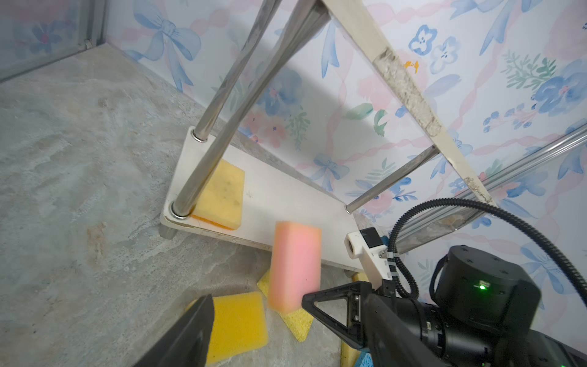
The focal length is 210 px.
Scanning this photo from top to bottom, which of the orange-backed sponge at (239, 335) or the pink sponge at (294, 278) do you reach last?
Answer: The orange-backed sponge.
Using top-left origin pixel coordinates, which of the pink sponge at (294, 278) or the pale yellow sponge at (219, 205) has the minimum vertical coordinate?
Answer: The pale yellow sponge.
